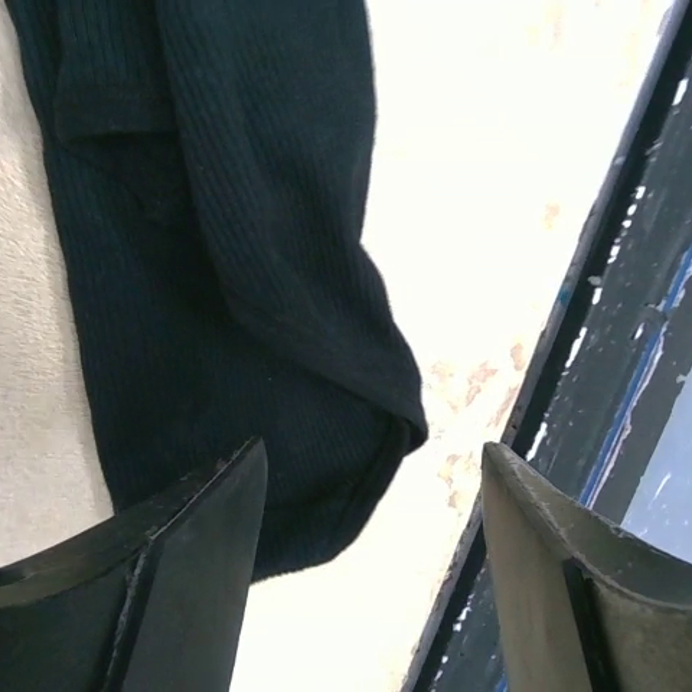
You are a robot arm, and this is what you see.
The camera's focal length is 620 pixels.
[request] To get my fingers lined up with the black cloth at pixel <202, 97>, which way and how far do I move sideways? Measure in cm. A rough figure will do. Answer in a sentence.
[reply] With respect to the gripper tips, the lateral displacement of the black cloth at pixel <202, 97> is 3 centimetres to the left.
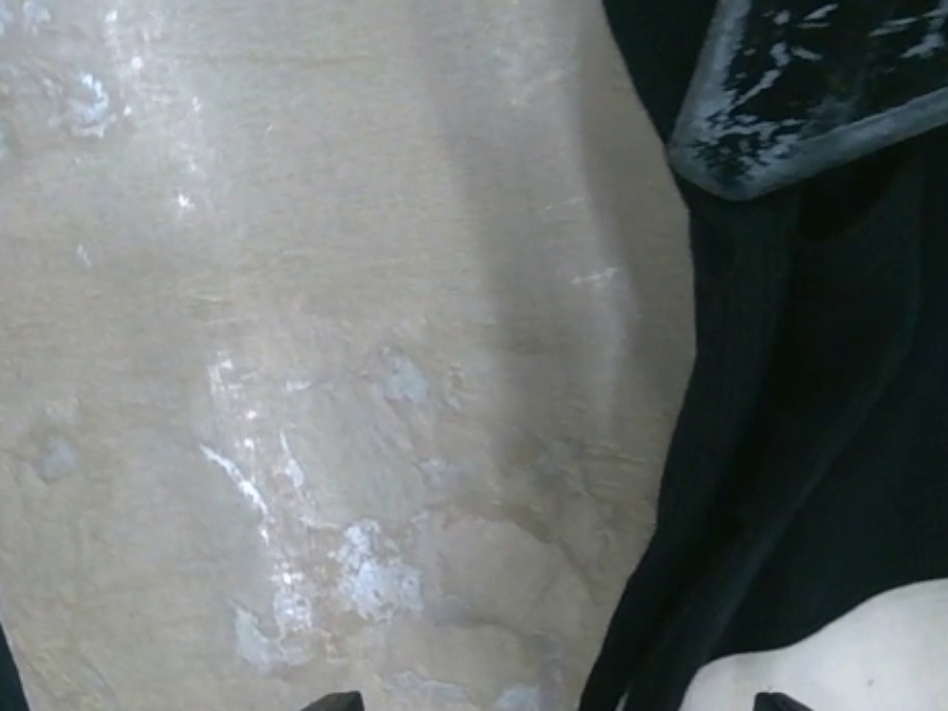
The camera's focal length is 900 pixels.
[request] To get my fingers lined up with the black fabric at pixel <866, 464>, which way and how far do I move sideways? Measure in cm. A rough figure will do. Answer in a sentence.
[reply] With respect to the gripper tips, the lateral displacement of the black fabric at pixel <866, 464> is 7 centimetres to the right.
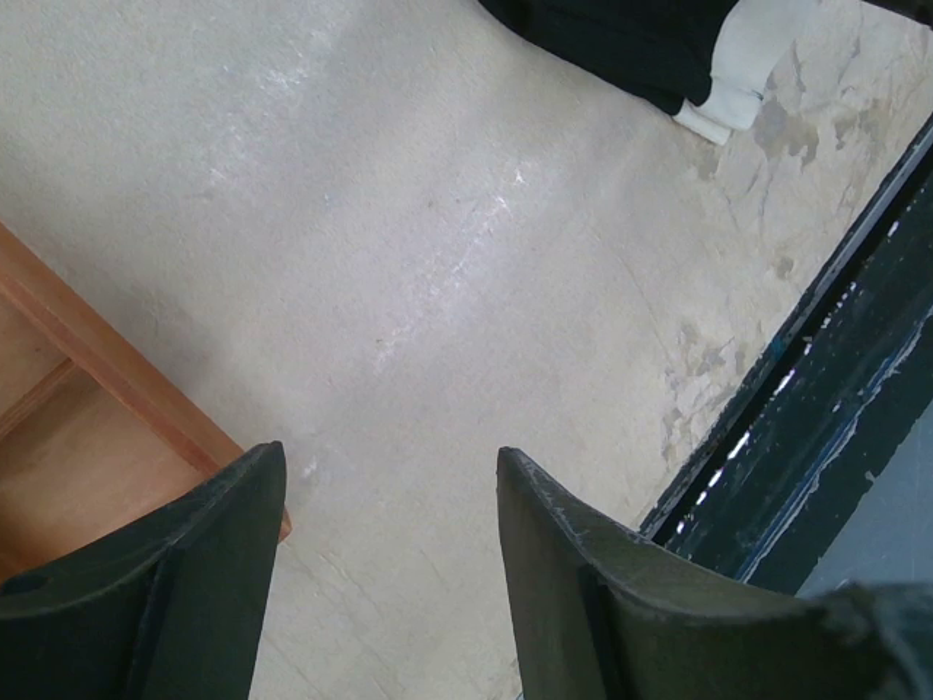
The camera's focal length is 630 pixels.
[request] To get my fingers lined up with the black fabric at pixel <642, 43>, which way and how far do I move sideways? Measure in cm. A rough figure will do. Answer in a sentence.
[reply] With respect to the gripper tips, the lateral displacement of the black fabric at pixel <642, 43> is 11 centimetres to the right.
